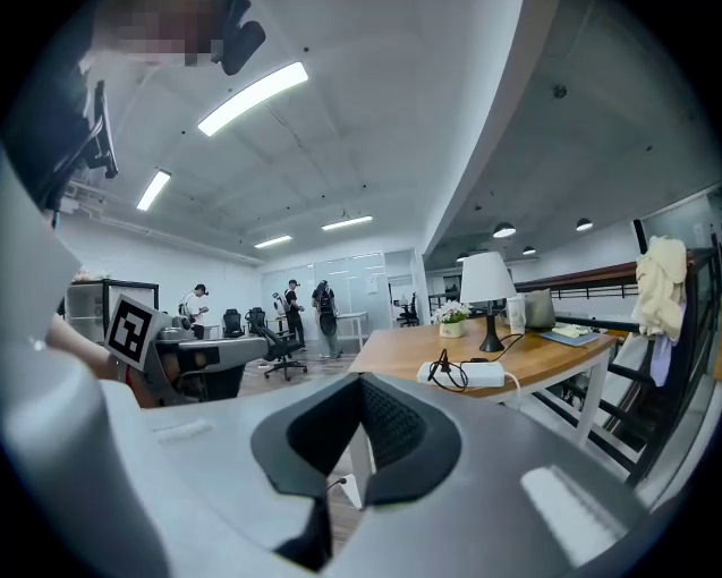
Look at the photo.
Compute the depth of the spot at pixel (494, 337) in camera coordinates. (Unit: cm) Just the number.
54.2

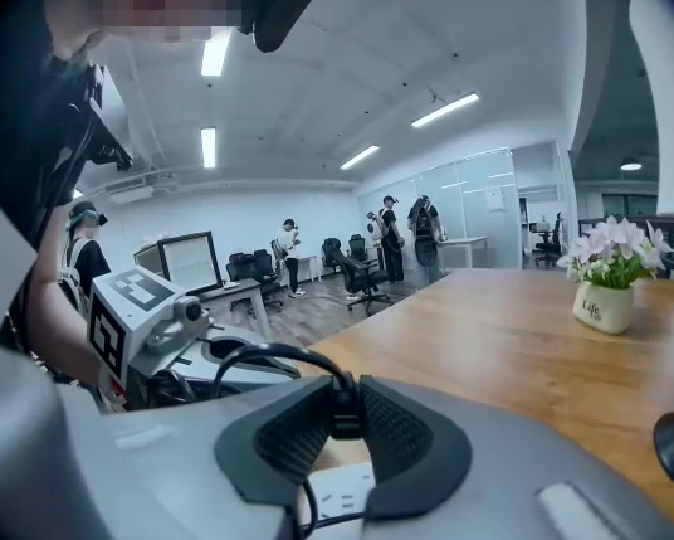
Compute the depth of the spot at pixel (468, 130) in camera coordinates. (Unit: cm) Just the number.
276.0

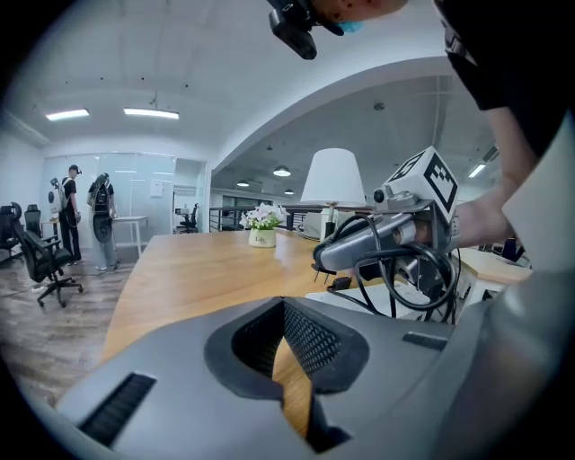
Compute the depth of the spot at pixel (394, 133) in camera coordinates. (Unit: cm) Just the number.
237.2

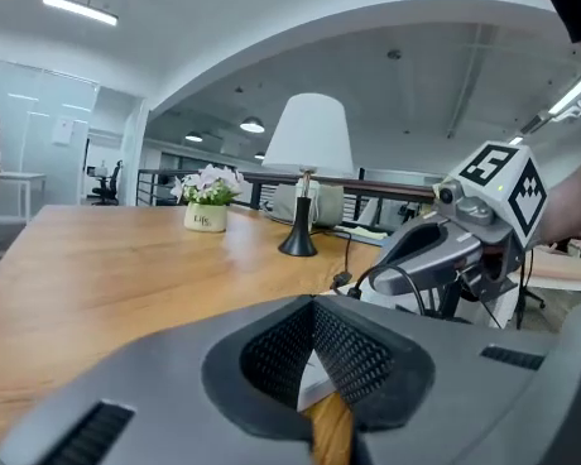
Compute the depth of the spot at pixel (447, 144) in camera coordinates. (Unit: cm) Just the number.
388.8

